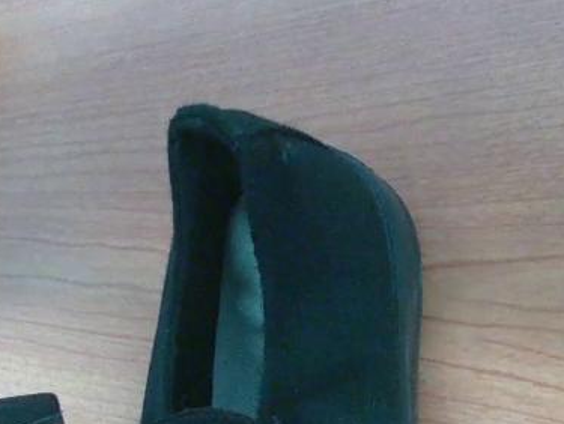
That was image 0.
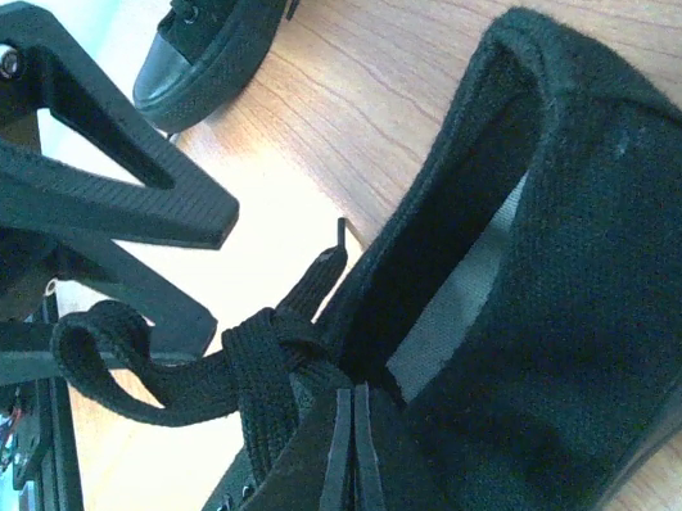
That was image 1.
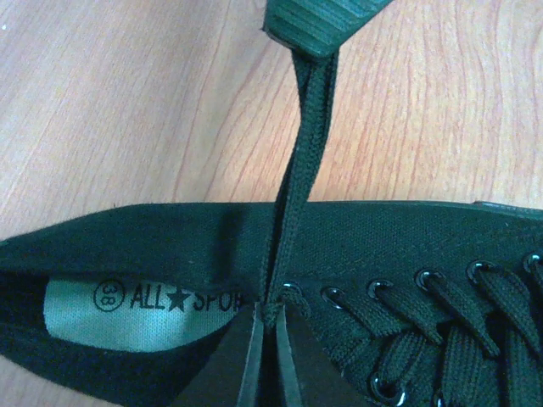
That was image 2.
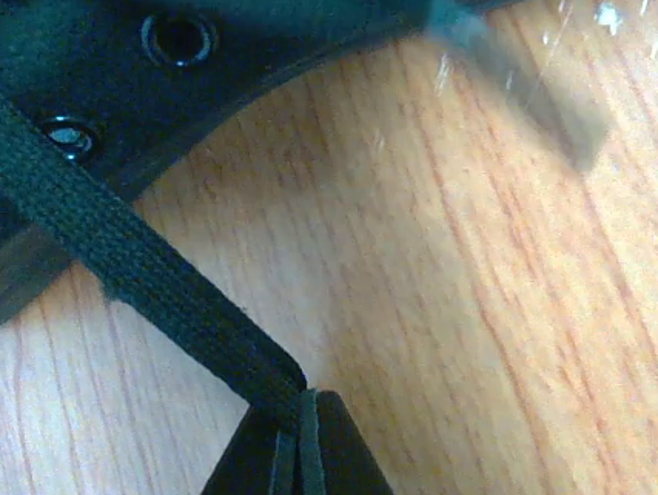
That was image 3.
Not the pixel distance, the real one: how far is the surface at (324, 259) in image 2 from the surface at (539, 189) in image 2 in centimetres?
about 11.1 cm
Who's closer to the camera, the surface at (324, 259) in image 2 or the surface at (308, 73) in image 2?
the surface at (308, 73) in image 2
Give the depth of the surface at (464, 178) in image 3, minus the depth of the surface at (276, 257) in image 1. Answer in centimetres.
-14.5 cm
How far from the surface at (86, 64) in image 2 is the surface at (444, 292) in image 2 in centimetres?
about 22.5 cm
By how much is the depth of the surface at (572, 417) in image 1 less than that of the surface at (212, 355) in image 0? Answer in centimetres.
7.0 cm
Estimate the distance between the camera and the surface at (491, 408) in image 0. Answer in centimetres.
about 16.4 cm
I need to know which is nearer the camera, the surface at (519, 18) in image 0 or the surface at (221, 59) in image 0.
the surface at (519, 18) in image 0
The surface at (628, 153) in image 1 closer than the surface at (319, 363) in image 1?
yes
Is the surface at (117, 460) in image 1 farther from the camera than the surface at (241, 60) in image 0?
yes
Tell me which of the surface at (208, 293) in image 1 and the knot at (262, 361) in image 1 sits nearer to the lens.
the knot at (262, 361) in image 1
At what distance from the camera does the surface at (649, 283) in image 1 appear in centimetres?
about 8.1 cm
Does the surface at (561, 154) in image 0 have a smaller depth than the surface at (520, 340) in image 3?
no
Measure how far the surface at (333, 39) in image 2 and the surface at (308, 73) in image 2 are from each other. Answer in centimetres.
about 1.3 cm
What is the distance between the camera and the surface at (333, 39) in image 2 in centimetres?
about 6.6 cm
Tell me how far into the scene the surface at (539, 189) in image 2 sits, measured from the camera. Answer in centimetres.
about 14.6 cm
